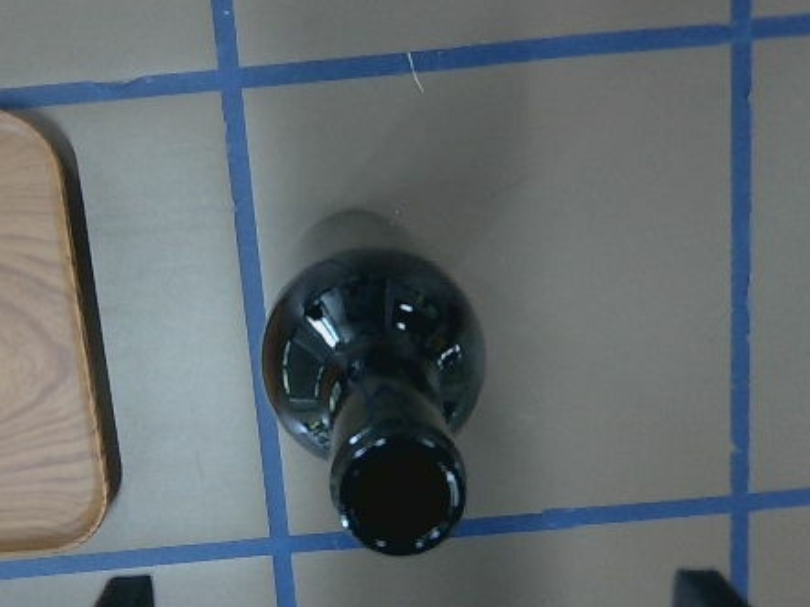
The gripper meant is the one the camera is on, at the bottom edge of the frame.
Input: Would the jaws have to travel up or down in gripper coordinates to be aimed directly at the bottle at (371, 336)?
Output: Up.
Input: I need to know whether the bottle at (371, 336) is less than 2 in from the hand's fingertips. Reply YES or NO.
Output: NO.
